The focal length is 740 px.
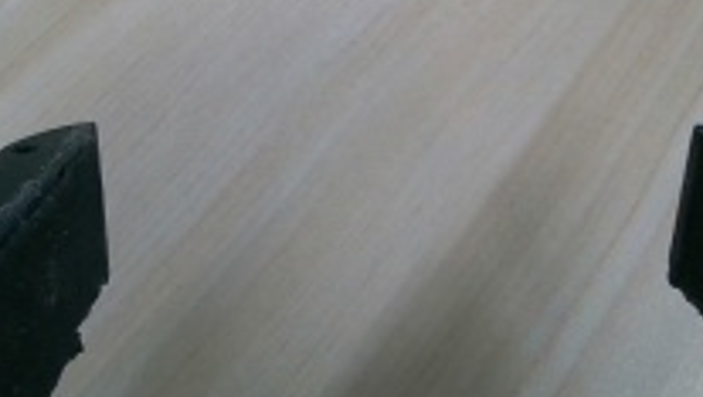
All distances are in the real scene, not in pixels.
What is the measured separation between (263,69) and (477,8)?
4.7cm

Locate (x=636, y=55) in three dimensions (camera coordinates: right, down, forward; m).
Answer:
(0.059, -0.030, 0.152)

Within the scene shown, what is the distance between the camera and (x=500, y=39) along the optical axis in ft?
0.491

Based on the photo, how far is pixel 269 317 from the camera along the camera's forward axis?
127 mm

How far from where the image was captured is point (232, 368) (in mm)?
124

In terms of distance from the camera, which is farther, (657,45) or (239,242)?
(657,45)

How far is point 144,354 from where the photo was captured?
0.403ft

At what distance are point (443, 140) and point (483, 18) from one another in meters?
0.030

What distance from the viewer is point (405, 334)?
12.8cm

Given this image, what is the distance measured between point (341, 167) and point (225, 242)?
0.99 inches

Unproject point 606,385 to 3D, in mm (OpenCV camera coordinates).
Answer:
(43, 31, 129)

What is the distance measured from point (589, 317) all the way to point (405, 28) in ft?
0.212

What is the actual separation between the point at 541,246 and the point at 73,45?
9.6cm

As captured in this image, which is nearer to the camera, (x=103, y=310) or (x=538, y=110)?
(x=103, y=310)

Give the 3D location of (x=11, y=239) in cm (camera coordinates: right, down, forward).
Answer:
(-3.3, 0.4, 7.1)

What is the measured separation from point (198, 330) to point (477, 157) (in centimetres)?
6.0

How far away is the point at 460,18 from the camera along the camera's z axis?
0.150 metres

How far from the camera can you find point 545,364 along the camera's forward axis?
12.9 centimetres

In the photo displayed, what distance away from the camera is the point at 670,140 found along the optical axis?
0.146 meters

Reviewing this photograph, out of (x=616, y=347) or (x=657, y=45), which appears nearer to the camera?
(x=616, y=347)

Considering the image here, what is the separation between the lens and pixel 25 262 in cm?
7.4
